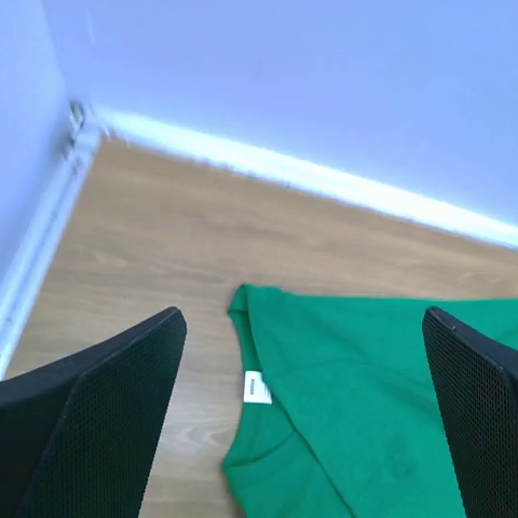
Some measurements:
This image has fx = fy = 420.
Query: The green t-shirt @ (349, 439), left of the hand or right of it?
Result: right
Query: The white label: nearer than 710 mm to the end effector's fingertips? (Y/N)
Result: Y.
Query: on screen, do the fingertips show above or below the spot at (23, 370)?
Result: Above.
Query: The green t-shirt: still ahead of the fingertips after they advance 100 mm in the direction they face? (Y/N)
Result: N.
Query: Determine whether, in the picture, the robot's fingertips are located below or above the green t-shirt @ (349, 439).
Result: Above.
